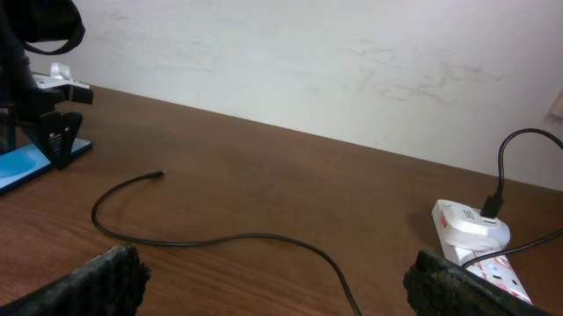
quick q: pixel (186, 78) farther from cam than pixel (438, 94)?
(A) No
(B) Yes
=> B
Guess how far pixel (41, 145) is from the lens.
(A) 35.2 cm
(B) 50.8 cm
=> A
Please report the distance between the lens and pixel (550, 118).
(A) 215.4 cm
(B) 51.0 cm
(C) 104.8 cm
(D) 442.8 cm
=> B
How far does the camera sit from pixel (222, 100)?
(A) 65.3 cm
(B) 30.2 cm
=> A
